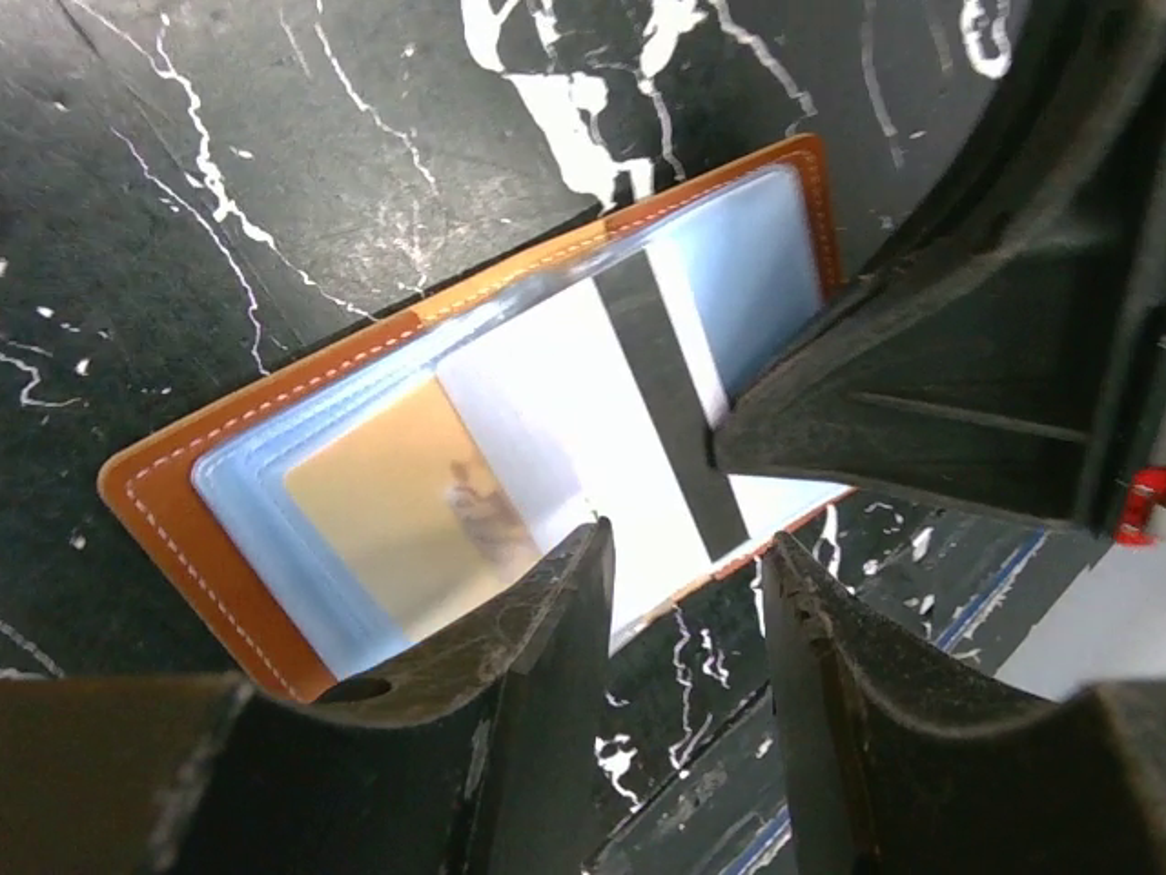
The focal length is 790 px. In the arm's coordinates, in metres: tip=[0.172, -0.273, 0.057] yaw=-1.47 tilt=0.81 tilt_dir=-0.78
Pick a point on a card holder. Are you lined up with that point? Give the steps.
Card holder: pixel (223, 460)
Going straight down, the gripper lands at: (585, 477)
Error right in the picture: about -0.066 m
Error up in the picture: about 0.021 m
Picture right, in the arm's axes = (cos(yaw), sin(yaw)) = (cos(-1.47), sin(-1.47)) = (0.101, -0.995)
Picture up, in the arm's axes = (-sin(yaw), cos(yaw)) = (0.995, 0.101)
Move = error right * picture right + error up * picture up = -0.066 * (0.101, -0.995) + 0.021 * (0.995, 0.101) = (0.014, 0.068) m
Goal = tip + move = (0.172, -0.273) + (0.014, 0.068) = (0.186, -0.205) m
Length of the move = sqrt(0.014^2 + 0.068^2) = 0.069 m
Lined up (within 0.02 m)? 0.069 >= 0.02, so no
